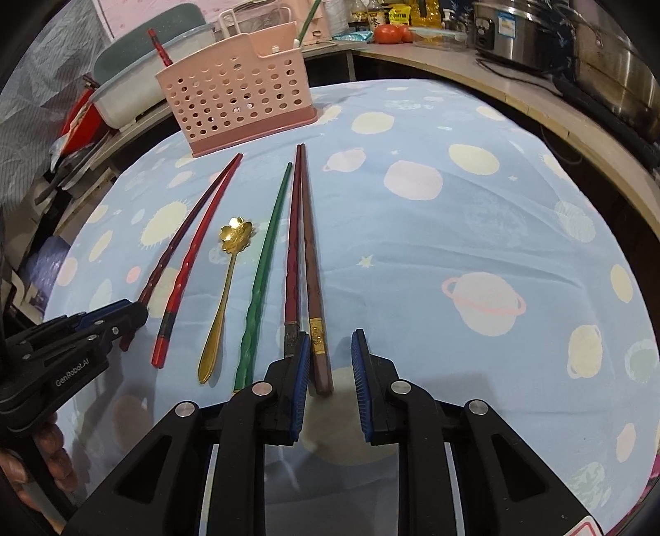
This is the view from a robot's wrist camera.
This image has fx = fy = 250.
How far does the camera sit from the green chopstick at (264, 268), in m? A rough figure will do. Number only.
0.16

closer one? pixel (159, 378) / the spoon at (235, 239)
pixel (159, 378)

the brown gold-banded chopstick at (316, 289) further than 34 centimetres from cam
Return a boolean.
False

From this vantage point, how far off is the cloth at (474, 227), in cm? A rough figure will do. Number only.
15

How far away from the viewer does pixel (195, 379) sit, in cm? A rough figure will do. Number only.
13

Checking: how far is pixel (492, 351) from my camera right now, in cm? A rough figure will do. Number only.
11

